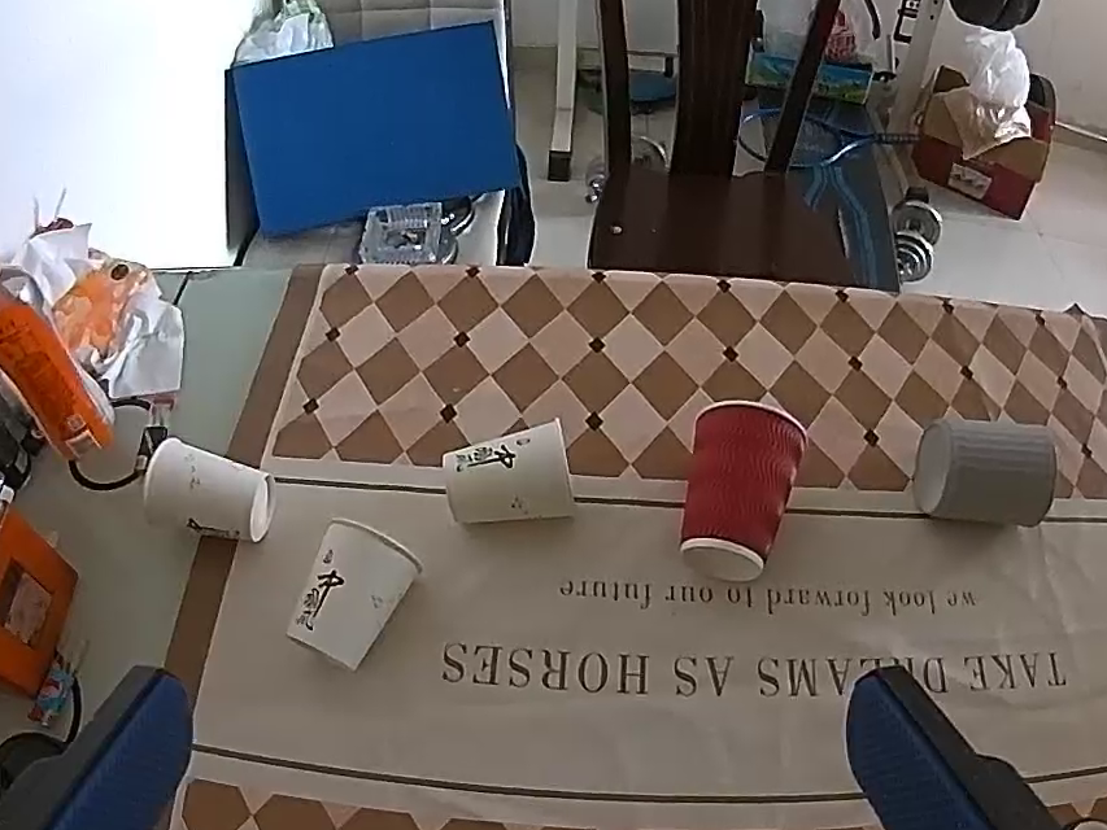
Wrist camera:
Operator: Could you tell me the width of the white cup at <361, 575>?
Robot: around 62 millimetres
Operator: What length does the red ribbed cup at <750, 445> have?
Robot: around 131 millimetres
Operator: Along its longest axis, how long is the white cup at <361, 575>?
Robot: around 90 millimetres
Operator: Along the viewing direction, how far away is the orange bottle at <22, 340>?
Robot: around 532 millimetres
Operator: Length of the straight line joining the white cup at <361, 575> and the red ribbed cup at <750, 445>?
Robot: around 288 millimetres
